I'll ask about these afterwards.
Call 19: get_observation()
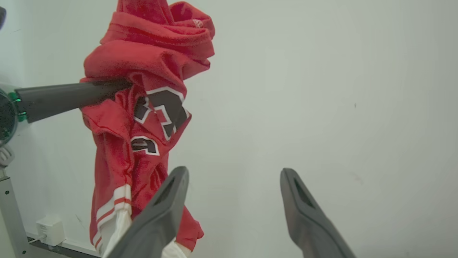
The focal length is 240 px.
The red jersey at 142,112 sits 19 centimeters from the camera.
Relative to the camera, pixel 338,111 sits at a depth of 51 centimeters.
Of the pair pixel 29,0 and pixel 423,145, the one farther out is pixel 29,0.
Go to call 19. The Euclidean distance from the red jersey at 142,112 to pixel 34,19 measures 84 centimeters.
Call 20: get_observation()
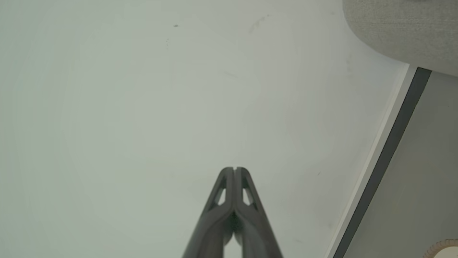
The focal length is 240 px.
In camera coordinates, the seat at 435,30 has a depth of 21 centimeters.
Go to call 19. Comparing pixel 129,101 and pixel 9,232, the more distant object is pixel 9,232.
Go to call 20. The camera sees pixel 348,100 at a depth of 58 centimeters.
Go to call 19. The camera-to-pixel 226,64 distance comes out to 58 centimeters.
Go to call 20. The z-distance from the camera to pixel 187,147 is 61 centimeters.
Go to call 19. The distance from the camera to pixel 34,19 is 76 centimeters.
